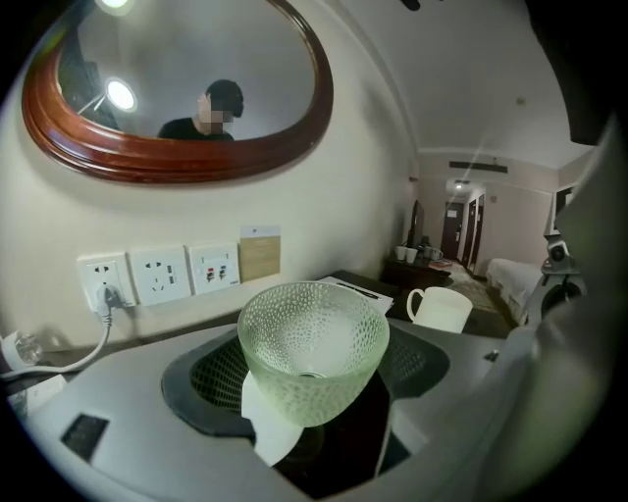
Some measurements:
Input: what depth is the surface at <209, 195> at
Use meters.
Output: 0.220 m
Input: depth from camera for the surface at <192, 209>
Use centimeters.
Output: 20.4 cm
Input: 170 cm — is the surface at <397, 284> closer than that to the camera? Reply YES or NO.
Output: YES
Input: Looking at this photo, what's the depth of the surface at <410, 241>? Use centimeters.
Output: 112.1 cm
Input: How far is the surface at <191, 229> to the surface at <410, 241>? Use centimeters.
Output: 139.0 cm
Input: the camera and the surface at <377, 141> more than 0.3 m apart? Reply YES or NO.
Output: YES
